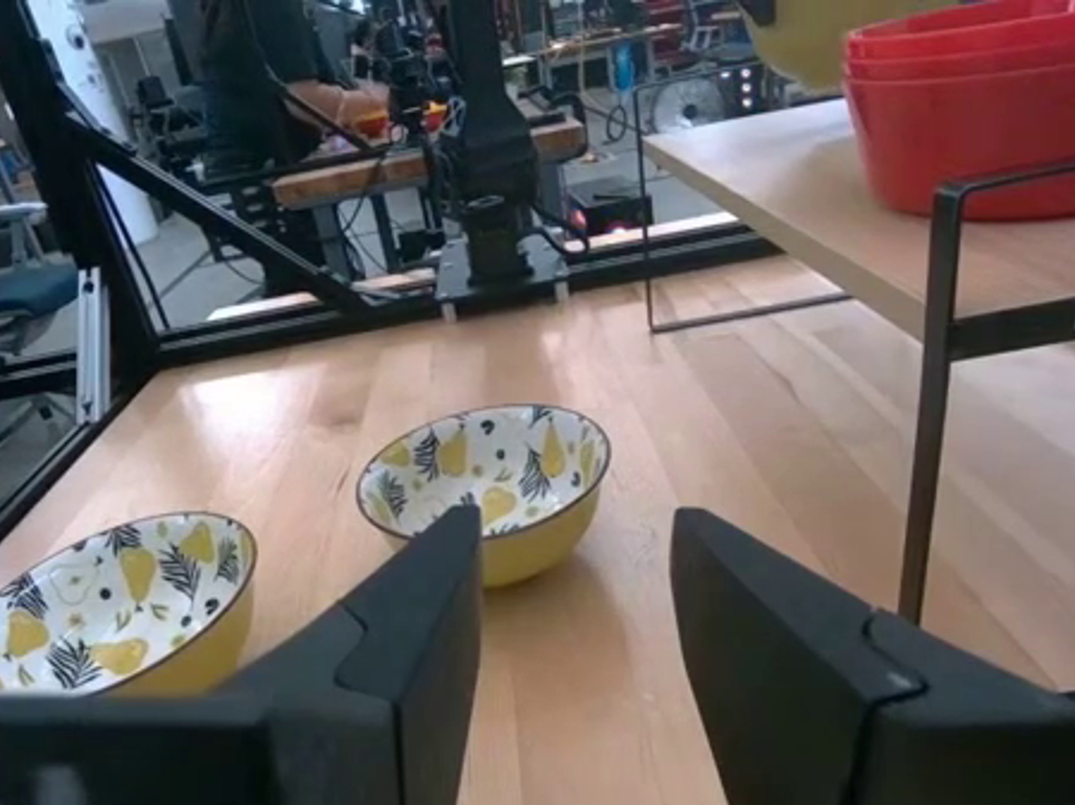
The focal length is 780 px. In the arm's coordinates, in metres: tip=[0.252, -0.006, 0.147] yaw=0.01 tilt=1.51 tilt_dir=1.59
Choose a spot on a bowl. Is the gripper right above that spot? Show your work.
Bowl: pixel (118, 622)
Where the gripper would land: below the image
Offset right in the image ≈ -0.219 m
Offset up in the image ≈ 0.204 m
Image right, in the arm's axes = (cos(yaw), sin(yaw)) = (cos(0.01), sin(0.01)) = (1.000, 0.010)
Image up, in the arm's axes = (-sin(yaw), cos(yaw)) = (-0.010, 1.000)
Move = offset right · image right + offset up · image up = -0.219 · (1.000, 0.010) + 0.204 · (-0.010, 1.000) = (-0.221, 0.202) m
Goal = tip + move = (0.252, -0.006) + (-0.221, 0.202) = (0.031, 0.196) m
Distance to move = √((-0.221)² + 0.202²) = 0.299 m
Lined up (within 0.02 m)? 0.299 ≥ 0.02, so no
